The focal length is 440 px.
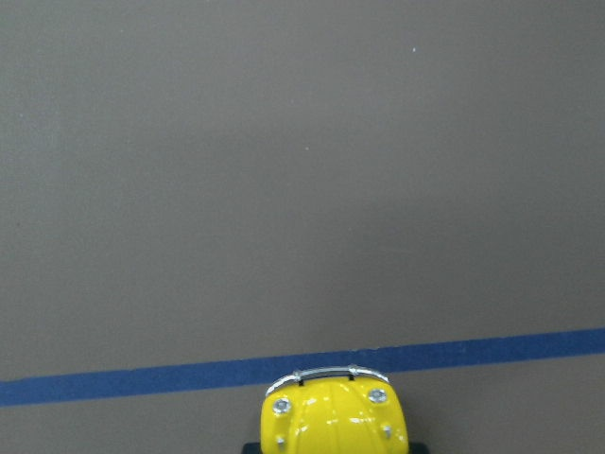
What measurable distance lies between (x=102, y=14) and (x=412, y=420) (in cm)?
23.1

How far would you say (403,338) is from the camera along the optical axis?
0.18m

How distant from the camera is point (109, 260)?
0.18 metres

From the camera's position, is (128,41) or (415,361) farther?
(128,41)

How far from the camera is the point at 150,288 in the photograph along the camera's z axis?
0.18m

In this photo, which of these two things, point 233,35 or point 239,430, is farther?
point 233,35

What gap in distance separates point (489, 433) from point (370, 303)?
0.07 metres

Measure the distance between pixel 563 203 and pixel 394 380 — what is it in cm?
11.1

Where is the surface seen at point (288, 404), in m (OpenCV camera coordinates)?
(-0.004, 0.055, 0.138)

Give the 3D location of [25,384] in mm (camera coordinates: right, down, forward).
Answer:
(-109, 61, 171)

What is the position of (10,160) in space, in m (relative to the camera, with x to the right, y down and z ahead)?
(-0.128, -0.030, 0.192)

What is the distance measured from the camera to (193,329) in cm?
17.9

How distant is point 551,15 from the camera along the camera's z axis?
222 millimetres

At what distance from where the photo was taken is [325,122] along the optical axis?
203 mm

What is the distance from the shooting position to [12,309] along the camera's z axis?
178mm

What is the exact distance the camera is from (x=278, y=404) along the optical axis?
13.9 centimetres

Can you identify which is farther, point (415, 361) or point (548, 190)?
point (548, 190)

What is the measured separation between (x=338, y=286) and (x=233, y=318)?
0.05 m

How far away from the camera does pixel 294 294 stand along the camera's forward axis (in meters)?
0.18

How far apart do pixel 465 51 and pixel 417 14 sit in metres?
0.03

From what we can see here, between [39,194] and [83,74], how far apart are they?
60 mm
